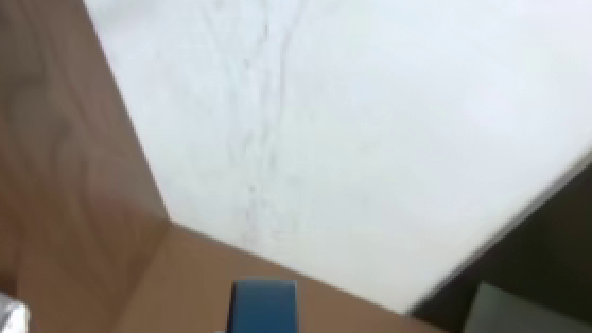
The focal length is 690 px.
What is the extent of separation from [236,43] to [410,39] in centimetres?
12.9

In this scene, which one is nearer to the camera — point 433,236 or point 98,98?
point 98,98

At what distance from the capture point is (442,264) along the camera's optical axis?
0.71m

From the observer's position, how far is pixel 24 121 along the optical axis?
48.2 cm

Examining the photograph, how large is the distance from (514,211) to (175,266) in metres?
0.55

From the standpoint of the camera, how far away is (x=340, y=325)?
36.32 inches

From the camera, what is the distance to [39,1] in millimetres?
446

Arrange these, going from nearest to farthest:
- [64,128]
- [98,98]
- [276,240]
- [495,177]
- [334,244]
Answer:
[495,177]
[64,128]
[98,98]
[334,244]
[276,240]

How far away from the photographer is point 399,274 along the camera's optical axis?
2.596ft

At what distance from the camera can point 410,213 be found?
62.0 cm

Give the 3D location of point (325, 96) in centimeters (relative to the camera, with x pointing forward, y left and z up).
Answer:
(49.4, -2.0, 4.8)

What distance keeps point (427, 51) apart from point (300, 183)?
0.911ft

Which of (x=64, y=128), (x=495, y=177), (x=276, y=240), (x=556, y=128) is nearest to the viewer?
(x=556, y=128)

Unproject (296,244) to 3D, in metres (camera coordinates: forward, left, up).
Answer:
(0.845, 0.001, -0.098)

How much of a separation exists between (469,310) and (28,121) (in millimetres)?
671

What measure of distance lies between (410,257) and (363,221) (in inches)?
2.99

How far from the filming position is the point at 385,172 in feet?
1.87

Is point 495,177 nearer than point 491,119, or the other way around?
point 491,119

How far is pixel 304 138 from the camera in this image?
0.57 m

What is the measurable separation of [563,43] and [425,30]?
70mm

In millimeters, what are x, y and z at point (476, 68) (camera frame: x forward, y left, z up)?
(401, -100, 54)

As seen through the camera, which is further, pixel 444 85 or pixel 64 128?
pixel 64 128

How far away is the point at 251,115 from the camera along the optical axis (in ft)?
1.87
